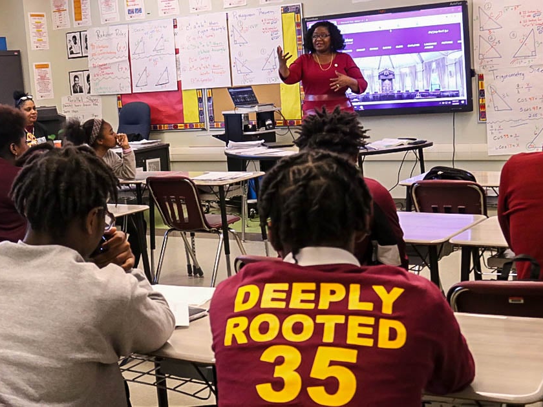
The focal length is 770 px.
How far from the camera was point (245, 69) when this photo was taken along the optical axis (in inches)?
302

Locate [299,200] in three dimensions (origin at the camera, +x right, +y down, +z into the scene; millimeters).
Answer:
(50, -5, 1366)

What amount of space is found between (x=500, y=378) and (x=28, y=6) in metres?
8.43

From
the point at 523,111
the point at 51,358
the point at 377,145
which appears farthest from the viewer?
the point at 523,111

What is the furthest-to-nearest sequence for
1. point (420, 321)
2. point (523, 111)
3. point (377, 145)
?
1. point (523, 111)
2. point (377, 145)
3. point (420, 321)

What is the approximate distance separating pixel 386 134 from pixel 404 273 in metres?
5.85

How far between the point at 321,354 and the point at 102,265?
0.83 m

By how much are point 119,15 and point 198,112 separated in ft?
4.75

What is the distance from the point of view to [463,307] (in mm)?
1979

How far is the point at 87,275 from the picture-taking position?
62.1 inches

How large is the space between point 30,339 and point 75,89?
779 centimetres

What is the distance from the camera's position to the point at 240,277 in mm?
1428

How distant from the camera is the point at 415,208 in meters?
3.72

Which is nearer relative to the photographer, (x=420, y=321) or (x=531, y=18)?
(x=420, y=321)

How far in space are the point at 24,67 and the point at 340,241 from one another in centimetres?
828

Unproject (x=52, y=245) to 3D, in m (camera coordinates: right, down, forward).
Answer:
(-0.47, 0.09, 1.66)

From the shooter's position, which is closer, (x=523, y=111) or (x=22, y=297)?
(x=22, y=297)

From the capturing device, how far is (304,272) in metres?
1.33

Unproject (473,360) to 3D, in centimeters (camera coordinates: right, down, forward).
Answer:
(38, 30, 145)

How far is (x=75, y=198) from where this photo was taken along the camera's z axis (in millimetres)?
1714

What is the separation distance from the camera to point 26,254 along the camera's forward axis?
1.62 metres

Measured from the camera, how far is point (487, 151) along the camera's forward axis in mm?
6643

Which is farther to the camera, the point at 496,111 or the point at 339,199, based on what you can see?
the point at 496,111
